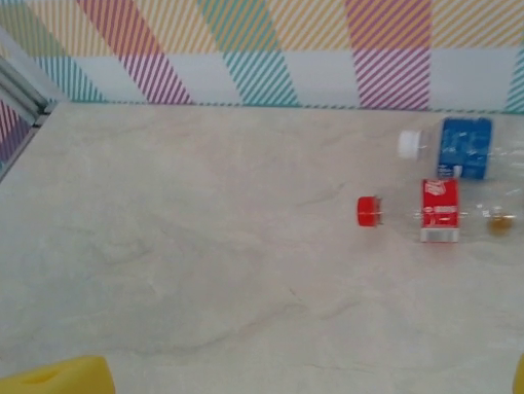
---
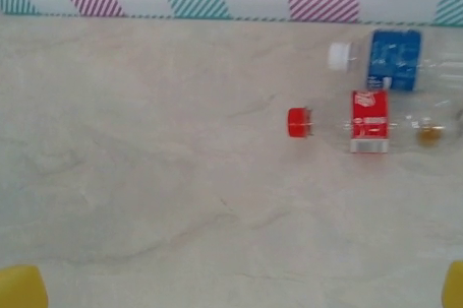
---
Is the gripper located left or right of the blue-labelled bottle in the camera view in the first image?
left
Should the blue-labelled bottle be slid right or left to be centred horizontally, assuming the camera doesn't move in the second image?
left
